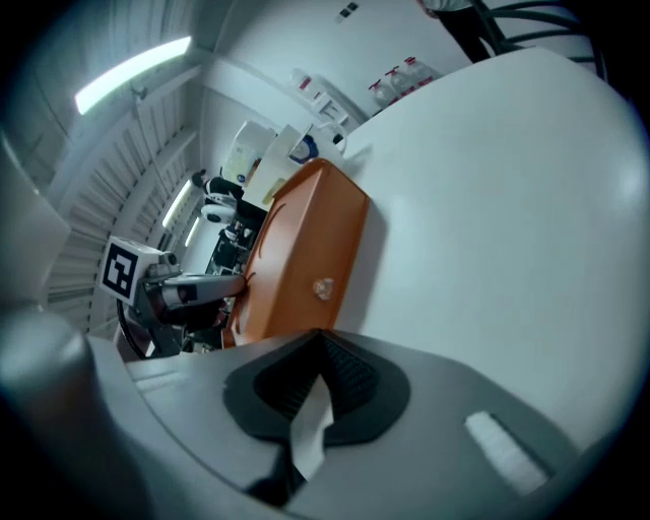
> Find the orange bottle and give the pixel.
Not in this picture.
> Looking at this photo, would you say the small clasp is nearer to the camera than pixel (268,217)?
Yes.
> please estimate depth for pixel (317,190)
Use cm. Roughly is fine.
14
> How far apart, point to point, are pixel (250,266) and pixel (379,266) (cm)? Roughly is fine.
19
